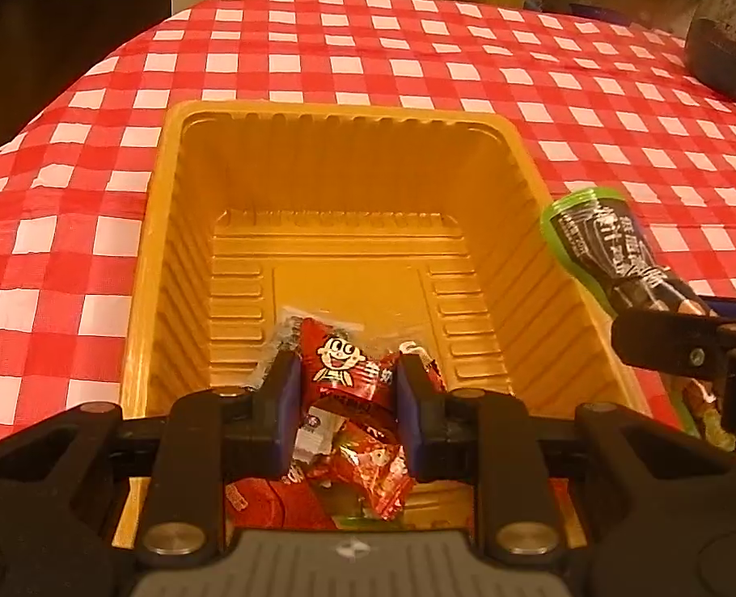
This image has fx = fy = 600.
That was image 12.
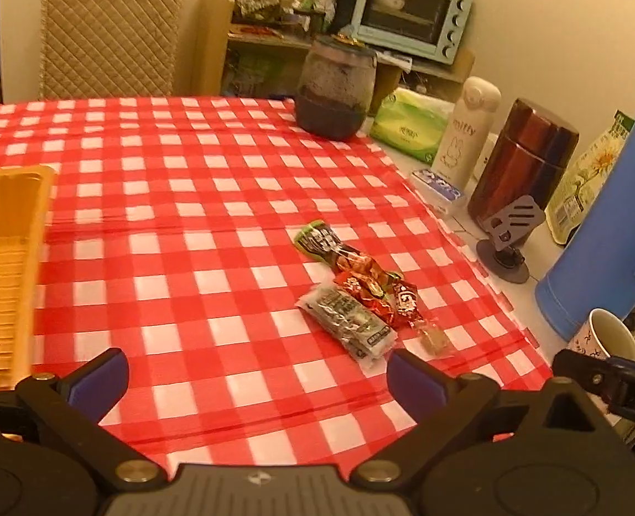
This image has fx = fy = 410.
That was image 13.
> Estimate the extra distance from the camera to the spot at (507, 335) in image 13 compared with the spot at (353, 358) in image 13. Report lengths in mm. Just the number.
75
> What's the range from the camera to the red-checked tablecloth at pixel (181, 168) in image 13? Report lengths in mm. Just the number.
496
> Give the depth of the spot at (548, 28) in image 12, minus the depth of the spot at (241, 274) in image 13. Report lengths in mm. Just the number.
272
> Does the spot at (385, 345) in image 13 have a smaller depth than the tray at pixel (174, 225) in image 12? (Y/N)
N
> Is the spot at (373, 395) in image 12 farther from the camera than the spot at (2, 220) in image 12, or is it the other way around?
spot at (2, 220) in image 12
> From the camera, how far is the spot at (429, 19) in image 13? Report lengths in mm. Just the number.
1260
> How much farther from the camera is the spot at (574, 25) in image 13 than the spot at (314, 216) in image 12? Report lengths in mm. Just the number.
510
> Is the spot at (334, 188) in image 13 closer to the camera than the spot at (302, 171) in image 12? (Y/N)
N
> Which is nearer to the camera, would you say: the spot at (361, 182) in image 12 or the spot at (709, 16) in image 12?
spot at (361, 182) in image 12
